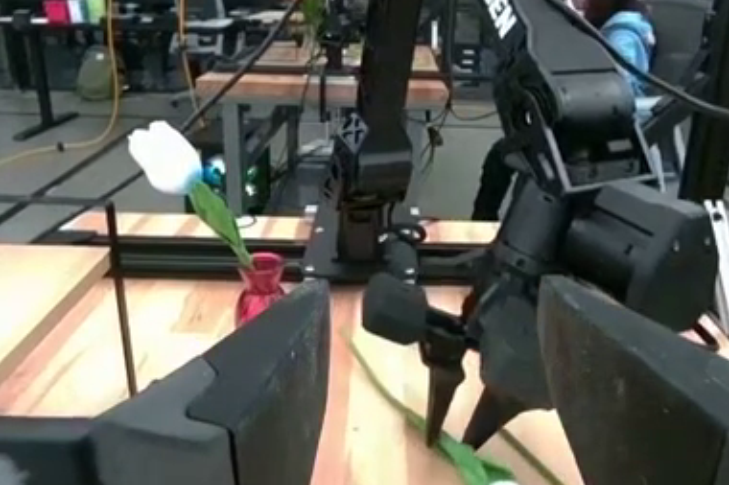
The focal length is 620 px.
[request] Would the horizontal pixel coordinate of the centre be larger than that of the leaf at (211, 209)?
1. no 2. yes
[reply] 2
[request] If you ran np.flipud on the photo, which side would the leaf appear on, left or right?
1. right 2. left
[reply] 2
